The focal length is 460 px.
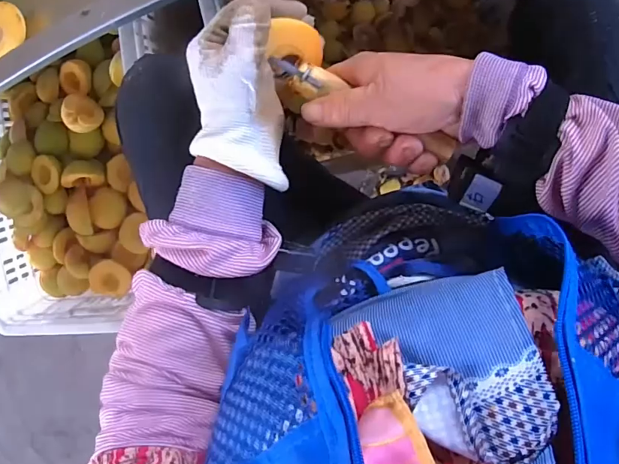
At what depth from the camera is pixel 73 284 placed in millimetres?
685

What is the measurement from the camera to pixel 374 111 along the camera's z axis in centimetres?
26.8

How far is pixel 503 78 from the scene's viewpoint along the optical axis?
23.6cm

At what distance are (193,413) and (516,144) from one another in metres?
0.26

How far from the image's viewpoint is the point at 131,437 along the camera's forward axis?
243 millimetres

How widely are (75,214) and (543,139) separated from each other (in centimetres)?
63.0

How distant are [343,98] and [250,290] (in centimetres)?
14.0

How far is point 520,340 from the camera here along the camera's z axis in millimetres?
181

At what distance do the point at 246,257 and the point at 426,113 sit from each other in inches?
5.59

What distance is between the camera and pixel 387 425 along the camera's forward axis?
0.17 m

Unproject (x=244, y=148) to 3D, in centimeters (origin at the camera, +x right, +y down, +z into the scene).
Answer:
(-4.1, -5.2, 28.3)

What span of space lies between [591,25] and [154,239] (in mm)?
340

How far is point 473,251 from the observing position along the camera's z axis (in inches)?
12.44

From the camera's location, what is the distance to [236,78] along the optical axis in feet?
0.87

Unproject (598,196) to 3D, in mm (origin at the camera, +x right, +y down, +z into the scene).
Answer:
(168, -21, 229)

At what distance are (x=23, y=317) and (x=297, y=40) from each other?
0.64 m

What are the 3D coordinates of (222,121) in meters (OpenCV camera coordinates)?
(-0.054, -0.070, 0.281)

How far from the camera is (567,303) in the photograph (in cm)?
17.1
